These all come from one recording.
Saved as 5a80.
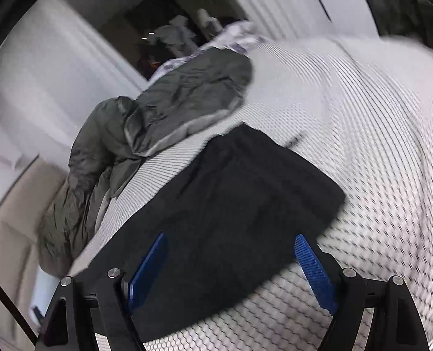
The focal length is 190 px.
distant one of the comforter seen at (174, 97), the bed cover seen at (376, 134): the comforter
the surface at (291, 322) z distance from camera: 119 mm
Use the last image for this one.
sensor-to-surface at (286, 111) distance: 325 mm
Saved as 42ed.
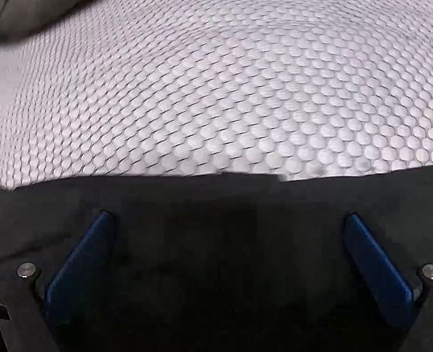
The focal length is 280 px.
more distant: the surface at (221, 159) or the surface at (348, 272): the surface at (221, 159)
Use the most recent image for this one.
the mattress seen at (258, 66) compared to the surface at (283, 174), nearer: the surface at (283, 174)
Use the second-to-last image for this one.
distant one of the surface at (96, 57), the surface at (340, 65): the surface at (96, 57)
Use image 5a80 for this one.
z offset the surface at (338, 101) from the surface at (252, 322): 102 mm
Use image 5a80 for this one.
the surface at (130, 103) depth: 792 mm
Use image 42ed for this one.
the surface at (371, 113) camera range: 143 mm
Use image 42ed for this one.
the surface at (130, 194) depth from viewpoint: 154 mm
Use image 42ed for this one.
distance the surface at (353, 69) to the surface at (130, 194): 164 mm
